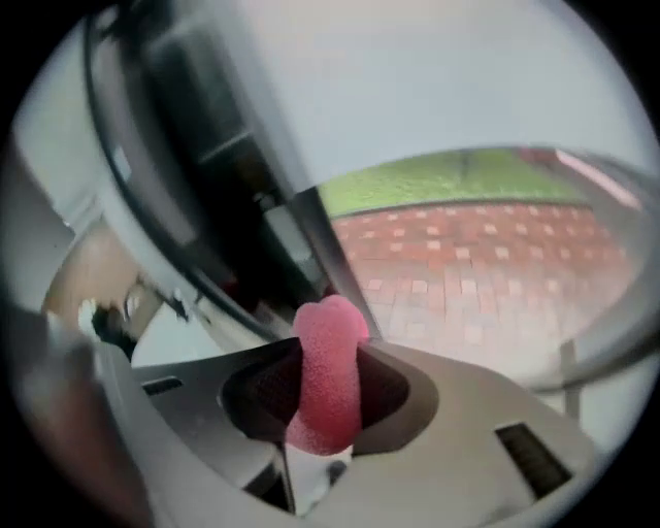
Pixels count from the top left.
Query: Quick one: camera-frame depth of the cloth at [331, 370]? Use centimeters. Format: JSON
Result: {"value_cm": 8.3}
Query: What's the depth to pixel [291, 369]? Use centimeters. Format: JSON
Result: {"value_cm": 7.6}
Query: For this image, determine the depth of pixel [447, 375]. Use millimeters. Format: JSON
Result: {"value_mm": 45}
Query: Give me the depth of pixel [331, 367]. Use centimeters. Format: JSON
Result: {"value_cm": 8.3}
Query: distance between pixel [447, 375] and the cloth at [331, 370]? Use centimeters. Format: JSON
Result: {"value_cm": 6.3}
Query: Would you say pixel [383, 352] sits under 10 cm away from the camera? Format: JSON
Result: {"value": true}
